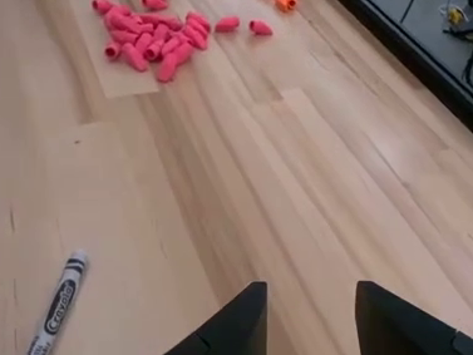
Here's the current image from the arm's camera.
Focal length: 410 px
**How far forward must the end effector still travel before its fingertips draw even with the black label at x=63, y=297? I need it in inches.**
I'd say 3.1 in.

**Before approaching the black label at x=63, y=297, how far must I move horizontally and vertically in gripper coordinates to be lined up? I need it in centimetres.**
You'd move 11.8 cm to the left and 4.9 cm down.

